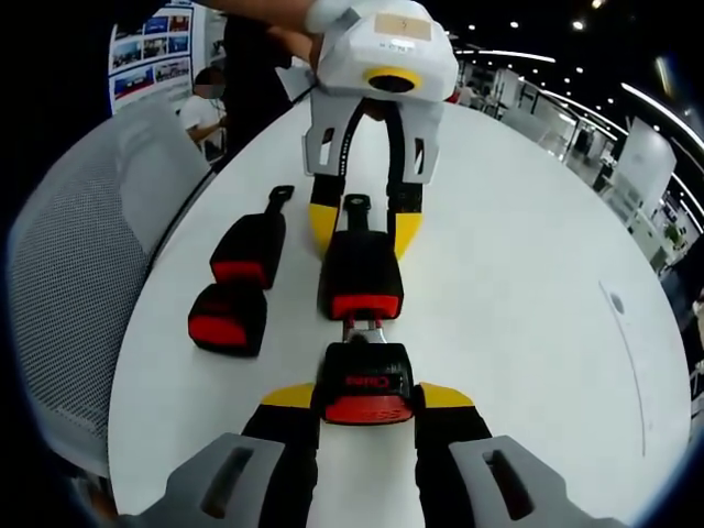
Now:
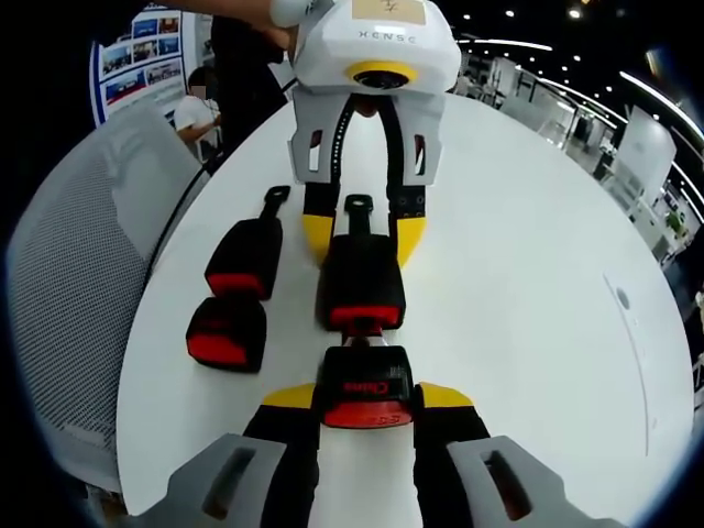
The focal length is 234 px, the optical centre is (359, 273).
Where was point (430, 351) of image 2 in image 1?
[425, 342]
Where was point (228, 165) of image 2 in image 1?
[234, 164]
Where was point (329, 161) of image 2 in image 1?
[338, 156]
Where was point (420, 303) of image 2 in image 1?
[417, 298]
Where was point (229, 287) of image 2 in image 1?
[233, 274]
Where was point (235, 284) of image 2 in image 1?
[239, 271]
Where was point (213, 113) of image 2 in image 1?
[220, 114]
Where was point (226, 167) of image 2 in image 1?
[232, 166]
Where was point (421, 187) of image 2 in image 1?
[419, 185]
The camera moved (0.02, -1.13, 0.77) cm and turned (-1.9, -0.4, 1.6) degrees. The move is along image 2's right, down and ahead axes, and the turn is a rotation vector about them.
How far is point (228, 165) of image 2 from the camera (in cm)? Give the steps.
Match in image 1: (234, 164)
Lens distortion: too large to triangulate
Depth ~ 31.3 cm
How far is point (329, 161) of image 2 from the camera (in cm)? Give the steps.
Match in image 1: (338, 156)
Lens distortion: too large to triangulate
Depth ~ 13.4 cm
